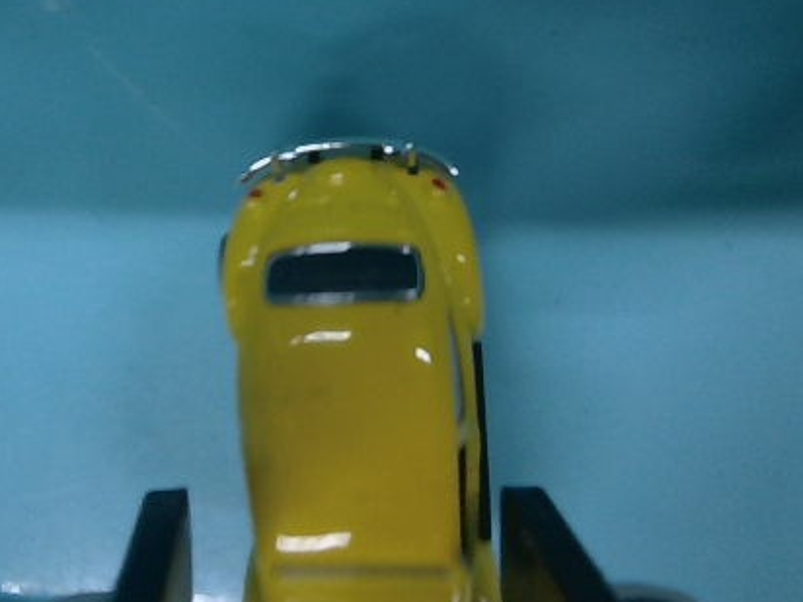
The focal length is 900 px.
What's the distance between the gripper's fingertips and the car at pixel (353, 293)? Approx. 0.046 m.
